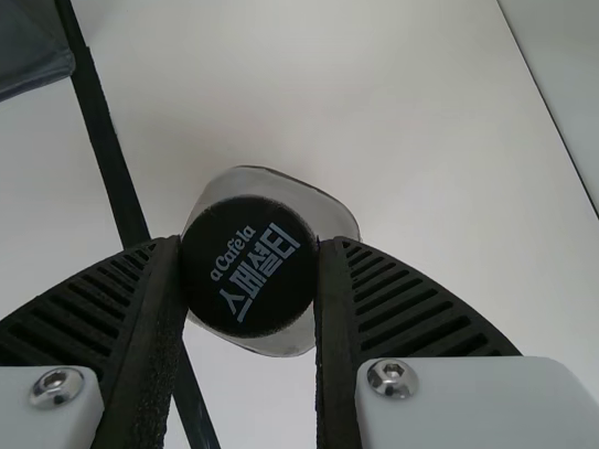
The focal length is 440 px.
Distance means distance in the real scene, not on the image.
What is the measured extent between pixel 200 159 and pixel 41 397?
0.259 meters

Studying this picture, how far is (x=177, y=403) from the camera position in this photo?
28.5cm

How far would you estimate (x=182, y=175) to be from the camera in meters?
0.304

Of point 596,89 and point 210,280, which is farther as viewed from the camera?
point 596,89

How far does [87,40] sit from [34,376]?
1.054 feet

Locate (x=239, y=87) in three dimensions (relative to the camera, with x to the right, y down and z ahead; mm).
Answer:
(-44, -100, 314)

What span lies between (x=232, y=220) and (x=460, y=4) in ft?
1.000

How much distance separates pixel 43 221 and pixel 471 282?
30.2cm

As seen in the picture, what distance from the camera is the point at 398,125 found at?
316mm

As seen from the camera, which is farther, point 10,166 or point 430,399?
point 10,166

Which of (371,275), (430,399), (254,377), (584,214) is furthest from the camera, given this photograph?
(584,214)

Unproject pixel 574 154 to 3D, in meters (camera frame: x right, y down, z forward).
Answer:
(0.198, -0.050, 0.318)

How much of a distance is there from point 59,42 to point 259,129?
15.0 centimetres

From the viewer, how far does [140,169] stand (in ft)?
0.996

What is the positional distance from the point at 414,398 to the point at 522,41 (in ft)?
1.132

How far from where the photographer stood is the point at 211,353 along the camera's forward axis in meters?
0.290

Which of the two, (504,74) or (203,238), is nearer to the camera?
(203,238)

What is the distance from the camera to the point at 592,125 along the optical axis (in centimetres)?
30.4

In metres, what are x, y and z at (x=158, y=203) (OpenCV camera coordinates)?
(-0.099, -0.015, 0.301)

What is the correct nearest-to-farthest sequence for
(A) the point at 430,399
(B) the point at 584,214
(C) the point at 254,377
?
1. (A) the point at 430,399
2. (C) the point at 254,377
3. (B) the point at 584,214

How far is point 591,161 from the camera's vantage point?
31.1 centimetres

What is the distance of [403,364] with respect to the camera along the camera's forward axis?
66mm

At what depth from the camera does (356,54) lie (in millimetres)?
321
